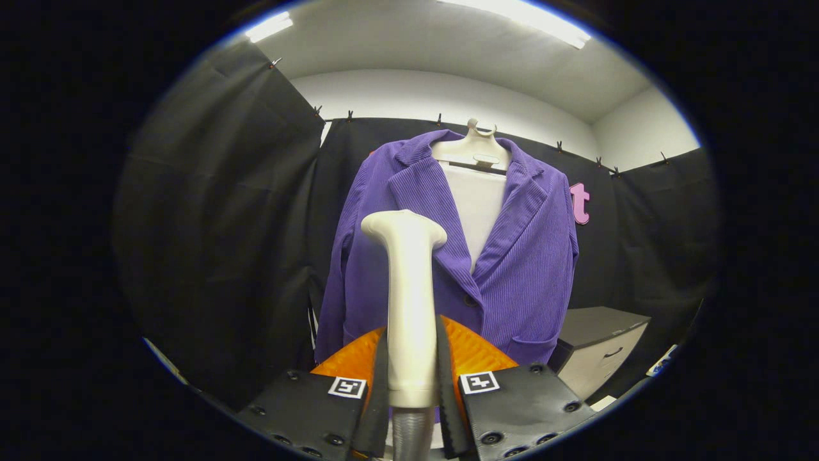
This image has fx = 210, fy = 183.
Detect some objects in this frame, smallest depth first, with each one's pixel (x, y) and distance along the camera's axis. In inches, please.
1. purple corduroy blazer: [516, 296]; 11.5 in
2. white clothes hanger: [480, 151]; 14.6 in

